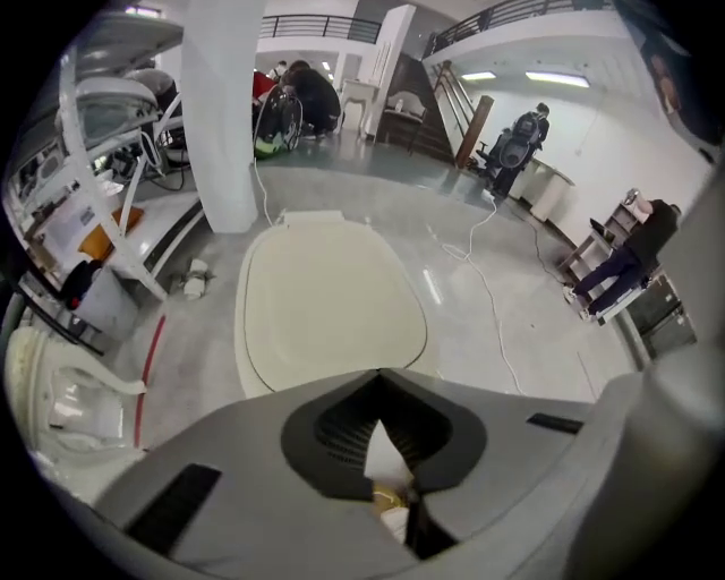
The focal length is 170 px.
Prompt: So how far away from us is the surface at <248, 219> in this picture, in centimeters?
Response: roughly 72.2 centimeters

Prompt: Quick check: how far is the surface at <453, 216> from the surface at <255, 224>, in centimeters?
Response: roughly 113.4 centimeters

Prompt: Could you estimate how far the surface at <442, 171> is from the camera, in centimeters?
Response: roughly 135.9 centimeters

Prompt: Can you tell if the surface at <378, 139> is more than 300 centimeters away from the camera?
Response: no

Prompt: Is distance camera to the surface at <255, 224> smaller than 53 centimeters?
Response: no

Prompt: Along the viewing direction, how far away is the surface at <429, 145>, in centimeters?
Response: roughly 199.0 centimeters

